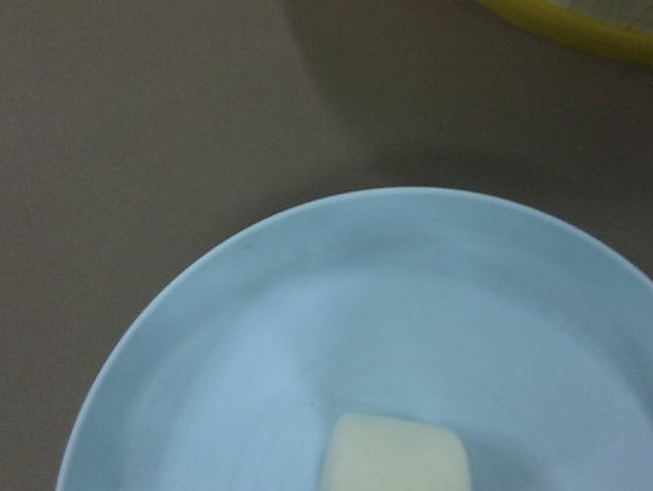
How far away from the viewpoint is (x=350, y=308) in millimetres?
165

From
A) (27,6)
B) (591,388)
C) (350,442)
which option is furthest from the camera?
(27,6)

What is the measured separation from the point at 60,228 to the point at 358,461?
11.5 centimetres

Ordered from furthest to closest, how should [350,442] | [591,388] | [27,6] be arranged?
[27,6] → [591,388] → [350,442]

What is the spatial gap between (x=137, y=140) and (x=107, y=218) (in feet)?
0.086

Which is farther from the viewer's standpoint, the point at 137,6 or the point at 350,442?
the point at 137,6

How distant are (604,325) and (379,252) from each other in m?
0.067

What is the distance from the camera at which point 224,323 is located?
163mm

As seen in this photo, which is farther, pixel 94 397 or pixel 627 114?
pixel 627 114

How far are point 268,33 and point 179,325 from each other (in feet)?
0.312

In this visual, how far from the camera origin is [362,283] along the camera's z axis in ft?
0.541

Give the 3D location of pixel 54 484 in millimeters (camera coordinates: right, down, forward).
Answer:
(-81, 71, 171)

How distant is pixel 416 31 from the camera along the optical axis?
6.93 inches

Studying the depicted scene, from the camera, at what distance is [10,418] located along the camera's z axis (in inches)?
6.79

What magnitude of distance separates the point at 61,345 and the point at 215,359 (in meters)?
0.050

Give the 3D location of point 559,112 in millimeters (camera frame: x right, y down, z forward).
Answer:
(73, -42, 172)

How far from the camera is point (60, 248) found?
17.6cm

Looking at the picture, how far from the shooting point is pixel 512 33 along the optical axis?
174 mm

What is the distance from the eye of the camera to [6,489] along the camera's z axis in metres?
0.171

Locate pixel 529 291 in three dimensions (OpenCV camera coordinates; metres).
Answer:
(0.059, 0.014, 0.162)

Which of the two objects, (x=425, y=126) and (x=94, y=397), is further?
(x=425, y=126)

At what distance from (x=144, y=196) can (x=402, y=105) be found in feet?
0.280

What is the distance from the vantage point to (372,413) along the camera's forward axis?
6.48 inches
